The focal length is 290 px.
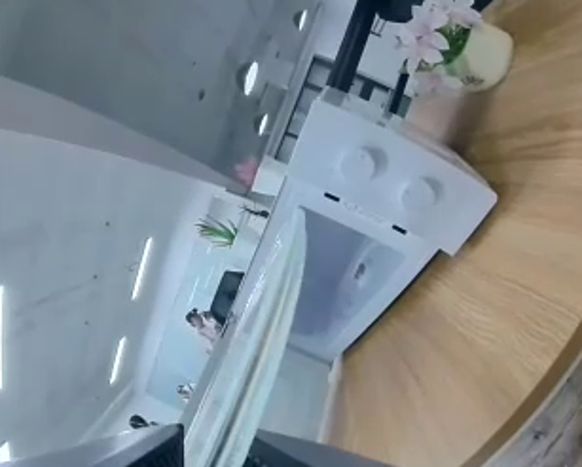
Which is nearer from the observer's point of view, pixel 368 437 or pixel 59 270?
pixel 368 437

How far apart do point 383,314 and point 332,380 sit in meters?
0.173

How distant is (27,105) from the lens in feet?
2.887

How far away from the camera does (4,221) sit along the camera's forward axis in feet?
6.460

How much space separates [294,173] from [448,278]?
24.8 centimetres

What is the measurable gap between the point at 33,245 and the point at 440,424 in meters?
3.675

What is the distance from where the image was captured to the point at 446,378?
0.292 metres

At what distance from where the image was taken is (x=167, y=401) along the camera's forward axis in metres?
4.911

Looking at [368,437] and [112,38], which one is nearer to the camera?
[368,437]

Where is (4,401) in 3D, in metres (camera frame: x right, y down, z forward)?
(-3.634, 2.084, 2.083)

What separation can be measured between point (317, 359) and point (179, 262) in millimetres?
5314

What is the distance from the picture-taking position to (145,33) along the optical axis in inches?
98.15

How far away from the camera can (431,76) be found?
42.4 centimetres

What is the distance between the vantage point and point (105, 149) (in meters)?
1.593

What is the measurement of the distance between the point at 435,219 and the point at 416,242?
0.062m

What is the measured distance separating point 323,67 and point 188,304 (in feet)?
18.804

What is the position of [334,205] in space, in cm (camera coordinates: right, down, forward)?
(6.0, -3.8, 40.8)

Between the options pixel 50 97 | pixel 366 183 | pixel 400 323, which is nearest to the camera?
pixel 366 183

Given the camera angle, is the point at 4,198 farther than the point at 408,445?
Yes

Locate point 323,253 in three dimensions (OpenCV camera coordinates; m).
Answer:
(0.084, 0.050, 0.759)

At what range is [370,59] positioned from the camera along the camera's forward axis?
4854 millimetres

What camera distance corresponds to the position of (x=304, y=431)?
1.469ft

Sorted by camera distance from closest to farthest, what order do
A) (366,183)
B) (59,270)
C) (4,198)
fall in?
(366,183), (4,198), (59,270)
